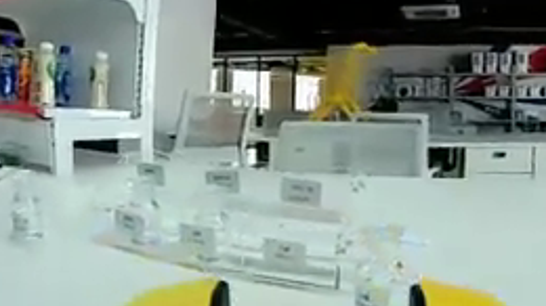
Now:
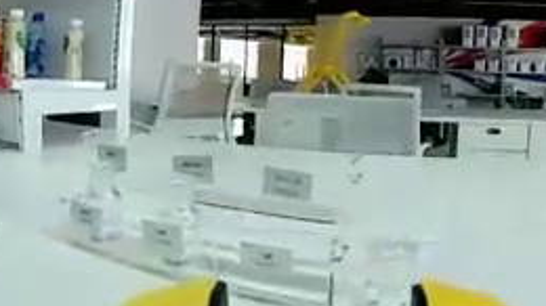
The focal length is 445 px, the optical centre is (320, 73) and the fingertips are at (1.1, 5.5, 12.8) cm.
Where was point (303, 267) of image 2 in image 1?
[314, 260]
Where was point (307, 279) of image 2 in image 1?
[318, 268]
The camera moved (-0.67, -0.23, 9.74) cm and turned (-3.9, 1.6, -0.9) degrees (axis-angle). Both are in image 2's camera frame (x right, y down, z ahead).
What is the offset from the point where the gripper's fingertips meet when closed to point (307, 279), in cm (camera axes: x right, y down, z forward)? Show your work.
Match in image 1: (318, 268)
Lens distortion: significant, but it mostly cancels in the depth
With the camera's turn undone = (318, 268) rotated by (3.9, -1.6, 0.9) degrees = (303, 233)
Parallax in y = 233 - 279 = -46 px
Pixels from centre = 233 - 73 = 160 px
Depth = (focal length * move down - pixels from centre * move ahead) / parallax = (445 * (-0.23) - 160 * 9.74) / (-46) = (-102.35 - 1558.4) / (-46) = -1660.75 / (-46) = 36.1 cm
Right of the camera ≈ -1.1 cm
Down from the camera ≈ 18.2 cm
Offset = (right, down, depth) - fingertips = (-1.1, 18.2, 36.1) - (1.1, 5.5, 12.8) = (-2.2, 12.7, 23.3) cm
Between the fingers? no
